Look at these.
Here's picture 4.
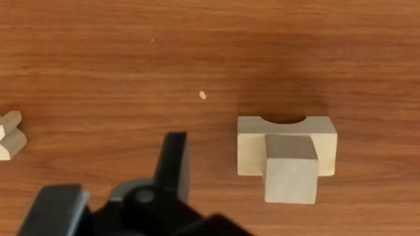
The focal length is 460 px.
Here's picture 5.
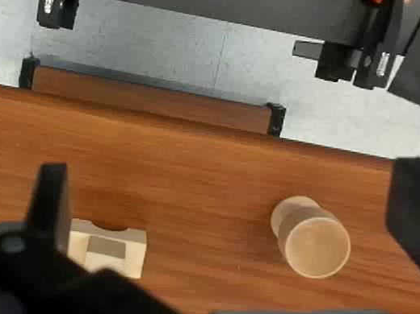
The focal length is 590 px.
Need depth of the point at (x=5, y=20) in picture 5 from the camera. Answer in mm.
1162
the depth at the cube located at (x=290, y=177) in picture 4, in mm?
249
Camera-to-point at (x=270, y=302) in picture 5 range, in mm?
510
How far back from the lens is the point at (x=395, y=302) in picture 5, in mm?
518
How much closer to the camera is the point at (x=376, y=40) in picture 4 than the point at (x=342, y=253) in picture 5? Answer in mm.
157
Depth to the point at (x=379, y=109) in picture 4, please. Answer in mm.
296
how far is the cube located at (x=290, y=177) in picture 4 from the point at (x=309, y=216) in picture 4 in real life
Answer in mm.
95
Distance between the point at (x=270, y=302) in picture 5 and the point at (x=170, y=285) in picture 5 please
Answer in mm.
84
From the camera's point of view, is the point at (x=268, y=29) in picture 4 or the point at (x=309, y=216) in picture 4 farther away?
point at (x=309, y=216) in picture 4
